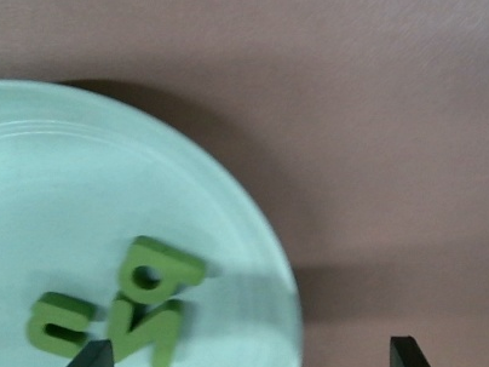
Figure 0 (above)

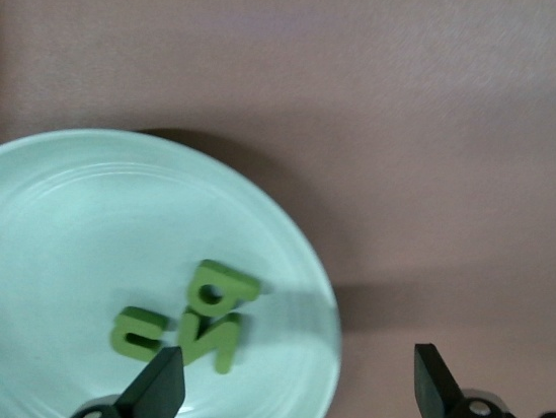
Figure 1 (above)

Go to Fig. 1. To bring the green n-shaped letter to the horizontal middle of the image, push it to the right.
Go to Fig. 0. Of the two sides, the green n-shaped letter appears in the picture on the left.
